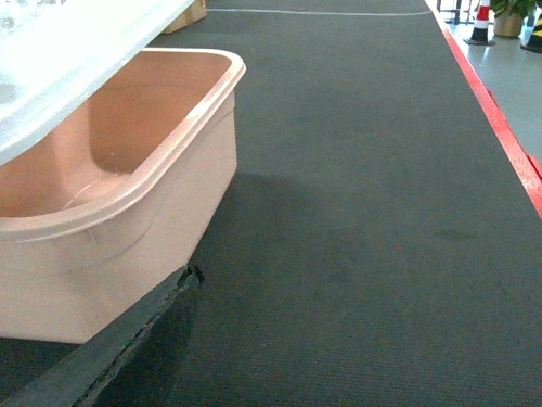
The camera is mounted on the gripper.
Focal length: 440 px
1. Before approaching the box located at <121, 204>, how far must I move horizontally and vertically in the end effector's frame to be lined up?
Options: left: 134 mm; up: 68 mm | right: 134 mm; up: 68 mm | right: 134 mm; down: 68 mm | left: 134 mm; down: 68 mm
left: 134 mm; down: 68 mm
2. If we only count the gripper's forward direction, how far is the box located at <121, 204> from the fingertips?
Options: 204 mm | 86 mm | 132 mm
132 mm
